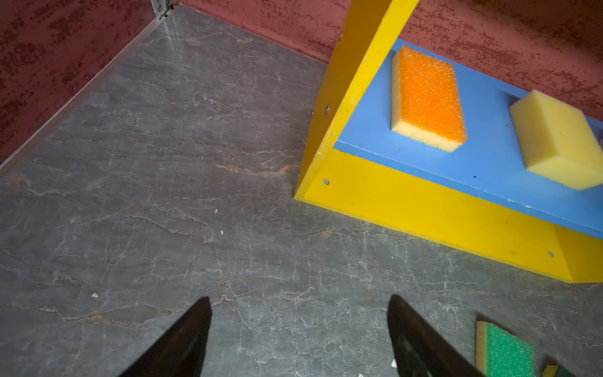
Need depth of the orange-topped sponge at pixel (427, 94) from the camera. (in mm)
221 millimetres
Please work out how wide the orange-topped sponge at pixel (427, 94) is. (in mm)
74 millimetres
